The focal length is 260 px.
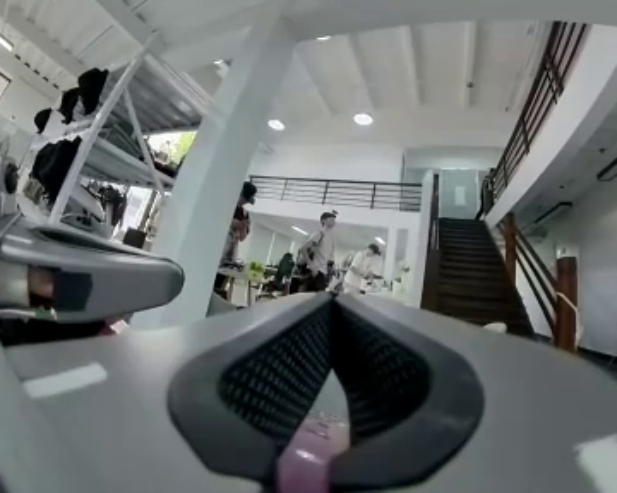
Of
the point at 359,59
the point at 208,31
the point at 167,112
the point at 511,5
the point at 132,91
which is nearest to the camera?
the point at 511,5

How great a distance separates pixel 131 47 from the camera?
2027 millimetres

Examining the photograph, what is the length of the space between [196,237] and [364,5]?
152.3 centimetres

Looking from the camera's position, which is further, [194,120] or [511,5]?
[194,120]

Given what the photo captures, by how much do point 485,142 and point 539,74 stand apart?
3.352 m

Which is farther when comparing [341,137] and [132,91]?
[341,137]

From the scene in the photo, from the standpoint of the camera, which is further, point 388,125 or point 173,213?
point 388,125

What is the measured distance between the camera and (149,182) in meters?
1.338

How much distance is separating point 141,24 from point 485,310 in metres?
5.101

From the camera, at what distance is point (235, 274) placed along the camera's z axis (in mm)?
2263

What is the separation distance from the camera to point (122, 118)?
1.224m

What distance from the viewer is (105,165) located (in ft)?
4.043

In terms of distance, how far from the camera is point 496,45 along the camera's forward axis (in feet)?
10.319

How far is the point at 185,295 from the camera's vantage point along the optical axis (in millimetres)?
1132

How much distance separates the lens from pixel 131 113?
0.915m

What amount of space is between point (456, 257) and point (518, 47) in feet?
14.268

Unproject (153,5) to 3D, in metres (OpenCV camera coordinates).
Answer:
(-1.461, -1.927, 1.447)

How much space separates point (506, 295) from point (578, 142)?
2327 millimetres

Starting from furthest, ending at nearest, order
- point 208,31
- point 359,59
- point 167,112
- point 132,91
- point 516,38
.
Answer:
point 359,59, point 516,38, point 208,31, point 167,112, point 132,91

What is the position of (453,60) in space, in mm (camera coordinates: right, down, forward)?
(3008, -3716, 3856)

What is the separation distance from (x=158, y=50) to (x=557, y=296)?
4596 mm

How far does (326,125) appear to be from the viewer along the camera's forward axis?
22.885ft

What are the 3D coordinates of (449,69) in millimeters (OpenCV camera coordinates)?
(3045, -3675, 4104)
